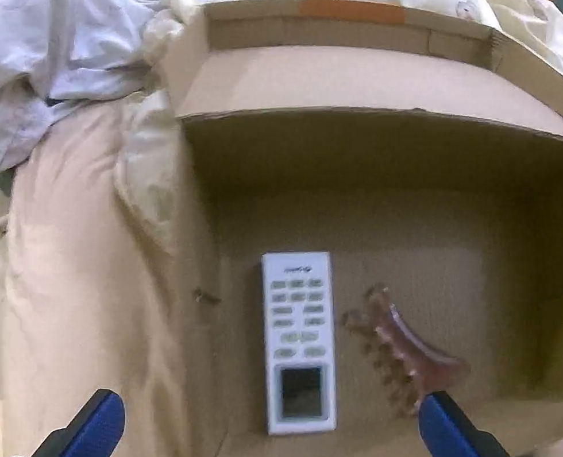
**Estimate the camera's range to the white remote control @ (300, 343).**
8.6 inches

**Please estimate how far the beige sheet @ (74, 254) lies from the white remote control @ (300, 343).**
8.8 inches

**Quick one: depth of the beige sheet @ (74, 254)?**
11.4 inches

**Find the difference in distance from the camera, the point at (65, 237) versus the point at (336, 317).**
2.4 inches

**For this photo, is the point at (24, 309) or the point at (347, 441) closer to the camera?**
The point at (347, 441)

**I want to know how far the point at (117, 416) is from the camera.**
3.5 inches

**From the camera's viewpoint, is the point at (397, 415) closer in than the point at (39, 147)?**
Yes

